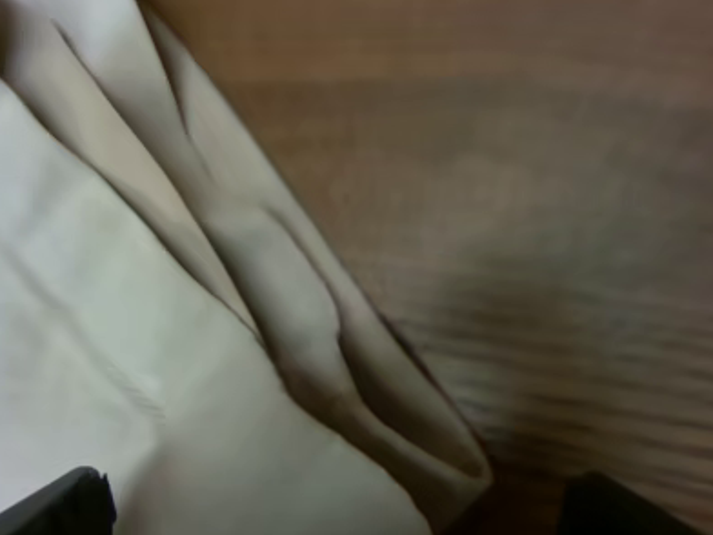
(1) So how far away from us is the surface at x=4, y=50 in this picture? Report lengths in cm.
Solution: approx. 17.1 centimetres
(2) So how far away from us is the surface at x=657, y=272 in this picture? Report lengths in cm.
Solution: approx. 12.9 centimetres
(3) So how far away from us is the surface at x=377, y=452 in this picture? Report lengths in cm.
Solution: approx. 13.7 centimetres
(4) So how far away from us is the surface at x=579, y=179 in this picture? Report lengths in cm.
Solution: approx. 13.5 centimetres
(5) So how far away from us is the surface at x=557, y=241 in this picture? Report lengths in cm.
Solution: approx. 13.5 centimetres
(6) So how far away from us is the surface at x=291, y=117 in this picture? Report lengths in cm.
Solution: approx. 15.4 centimetres
